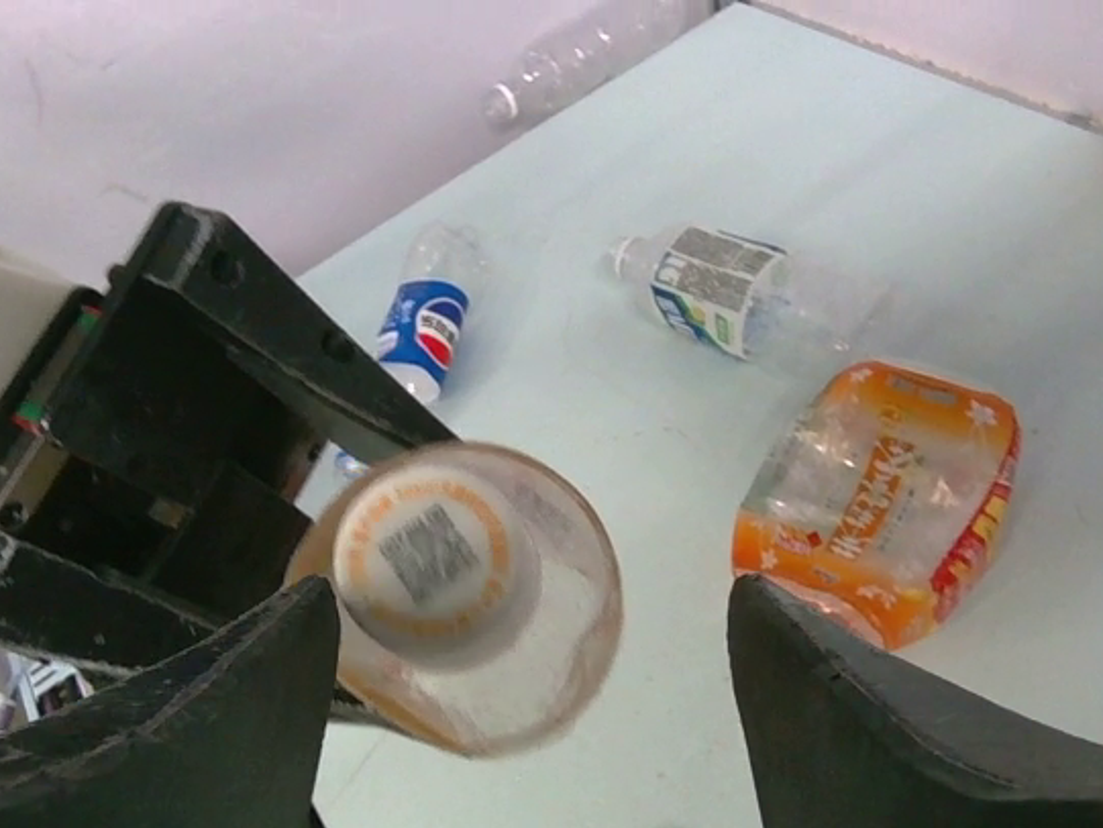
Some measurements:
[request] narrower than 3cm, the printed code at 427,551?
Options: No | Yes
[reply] Yes
